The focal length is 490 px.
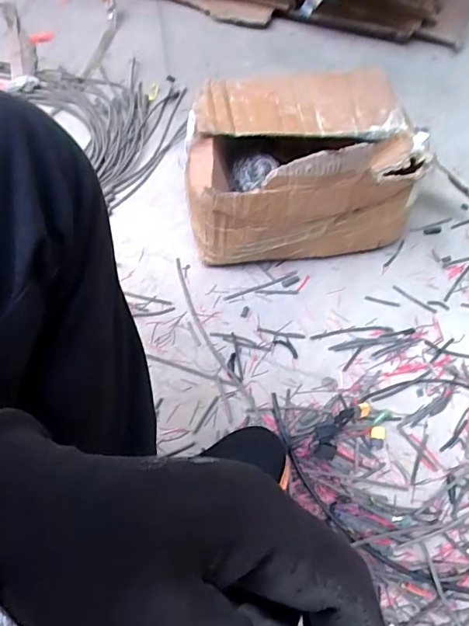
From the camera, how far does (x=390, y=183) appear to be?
626 millimetres

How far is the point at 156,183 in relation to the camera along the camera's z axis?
2.627 ft

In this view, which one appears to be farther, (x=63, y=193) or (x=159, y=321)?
(x=159, y=321)

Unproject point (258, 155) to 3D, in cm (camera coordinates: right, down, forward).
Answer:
(3.6, -23.2, 71.6)

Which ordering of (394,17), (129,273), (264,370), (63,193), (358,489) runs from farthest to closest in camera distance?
(394,17) → (129,273) → (264,370) → (358,489) → (63,193)

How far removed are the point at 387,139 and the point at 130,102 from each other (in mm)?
462

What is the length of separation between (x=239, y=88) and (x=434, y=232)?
14.60 inches

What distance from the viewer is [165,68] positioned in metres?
0.934

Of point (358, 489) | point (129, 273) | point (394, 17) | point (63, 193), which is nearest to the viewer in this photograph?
point (63, 193)

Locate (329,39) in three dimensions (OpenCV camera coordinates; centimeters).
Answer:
(19.4, -55.6, 99.0)

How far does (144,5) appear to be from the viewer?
3.477 ft

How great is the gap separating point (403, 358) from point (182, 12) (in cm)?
85.2

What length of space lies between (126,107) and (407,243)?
54.0cm

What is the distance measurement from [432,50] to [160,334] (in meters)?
0.826

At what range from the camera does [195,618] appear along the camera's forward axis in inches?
5.55

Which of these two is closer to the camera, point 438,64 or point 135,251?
point 135,251

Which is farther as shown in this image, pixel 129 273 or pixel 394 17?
pixel 394 17

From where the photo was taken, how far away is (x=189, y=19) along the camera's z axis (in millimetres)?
987

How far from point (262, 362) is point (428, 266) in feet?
0.985

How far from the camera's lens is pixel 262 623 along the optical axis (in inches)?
6.11

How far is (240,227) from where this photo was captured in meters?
0.630

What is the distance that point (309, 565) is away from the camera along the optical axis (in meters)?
0.155

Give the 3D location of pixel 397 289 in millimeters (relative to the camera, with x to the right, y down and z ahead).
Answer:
(239, -35, 710)
